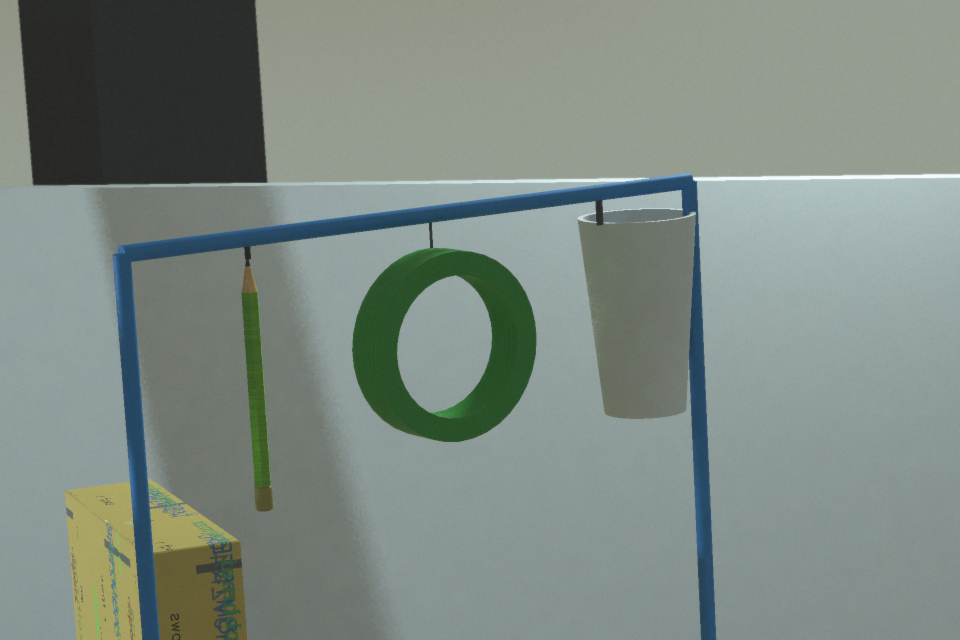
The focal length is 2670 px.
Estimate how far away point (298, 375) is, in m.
2.101
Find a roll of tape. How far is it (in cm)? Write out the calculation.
Location: (504, 354)
Edges: (425, 437), (463, 250)
Size in the image = √((463 - 425)² + (437 - 250)²) = 191 px
True size ≈ 10.0 cm
Depth = focal length × true size / size in the image = 2670 × 10.0 / 191 = 139.8 cm
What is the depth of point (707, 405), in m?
1.976
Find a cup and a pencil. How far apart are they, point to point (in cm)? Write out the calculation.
Cup: pixel (640, 307), depth ≈ 148.0 cm
Pencil: pixel (256, 392), depth ≈ 136.4 cm
Gap in the image plane ≈ 20.8 cm
Depth gap = 148.0 - 136.4 = 11.6 cm
Straight-line distance = √(gap in the image plane² + depth gap²) = √(20.8² + 11.6²) = 23.8 cm
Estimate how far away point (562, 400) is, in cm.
201.9
